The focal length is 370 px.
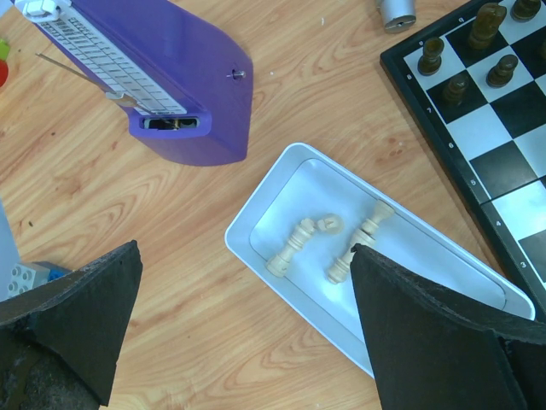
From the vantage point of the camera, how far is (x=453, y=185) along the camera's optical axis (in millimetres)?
291

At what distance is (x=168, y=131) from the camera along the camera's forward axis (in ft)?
0.981

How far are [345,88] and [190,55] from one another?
5.46 inches

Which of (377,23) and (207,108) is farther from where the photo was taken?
(377,23)

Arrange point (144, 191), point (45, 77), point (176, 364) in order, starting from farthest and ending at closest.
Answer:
point (45, 77), point (144, 191), point (176, 364)

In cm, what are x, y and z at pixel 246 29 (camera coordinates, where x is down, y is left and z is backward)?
(-17.2, 2.6, -36.1)

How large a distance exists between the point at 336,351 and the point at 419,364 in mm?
229

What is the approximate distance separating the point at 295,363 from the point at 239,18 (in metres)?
0.329

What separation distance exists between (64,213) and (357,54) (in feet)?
1.148

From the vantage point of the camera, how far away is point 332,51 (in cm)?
33.5

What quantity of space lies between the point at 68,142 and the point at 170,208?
161mm

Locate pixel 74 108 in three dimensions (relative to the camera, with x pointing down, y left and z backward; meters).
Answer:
(-0.113, 0.231, -0.415)

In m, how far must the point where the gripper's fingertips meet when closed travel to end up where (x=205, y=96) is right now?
0.171

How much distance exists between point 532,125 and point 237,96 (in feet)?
0.736

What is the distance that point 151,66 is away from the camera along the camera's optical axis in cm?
23.1

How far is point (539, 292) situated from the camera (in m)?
0.259

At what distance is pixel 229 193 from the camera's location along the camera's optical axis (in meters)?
0.348

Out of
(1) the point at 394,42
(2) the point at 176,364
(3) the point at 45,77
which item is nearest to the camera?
(1) the point at 394,42

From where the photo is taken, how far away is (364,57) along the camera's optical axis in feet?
1.069

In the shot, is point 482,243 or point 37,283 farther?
point 37,283

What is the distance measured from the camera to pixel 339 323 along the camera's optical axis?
304 mm

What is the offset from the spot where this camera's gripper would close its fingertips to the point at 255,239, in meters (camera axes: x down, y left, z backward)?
(0.012, 0.005, -0.185)

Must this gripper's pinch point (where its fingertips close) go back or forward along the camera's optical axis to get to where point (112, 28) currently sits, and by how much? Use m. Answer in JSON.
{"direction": "forward", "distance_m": 0.052}

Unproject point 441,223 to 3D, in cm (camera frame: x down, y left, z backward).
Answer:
(1.4, -13.0, -29.5)

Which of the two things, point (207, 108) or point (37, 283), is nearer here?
point (207, 108)

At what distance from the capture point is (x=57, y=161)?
16.31 inches

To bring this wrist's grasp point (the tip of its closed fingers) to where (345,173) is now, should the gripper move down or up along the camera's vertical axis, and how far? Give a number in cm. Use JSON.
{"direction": "up", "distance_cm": 4.2}
